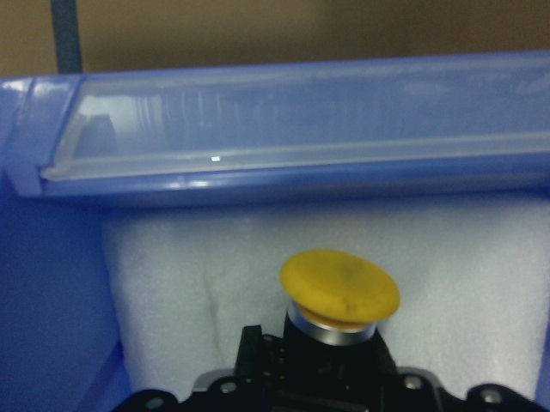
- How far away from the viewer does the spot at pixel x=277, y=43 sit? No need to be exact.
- 0.16 m
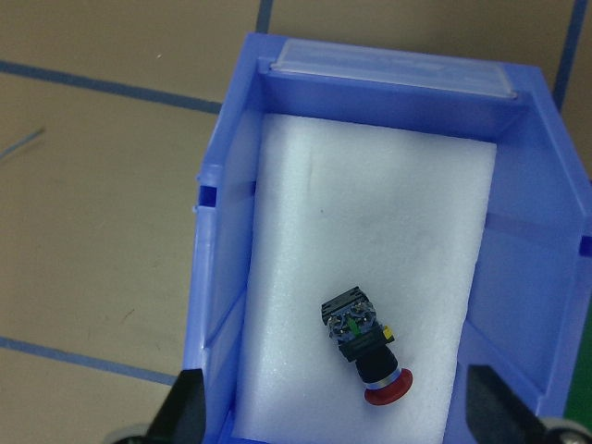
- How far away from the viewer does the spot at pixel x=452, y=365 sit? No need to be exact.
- 0.33 m
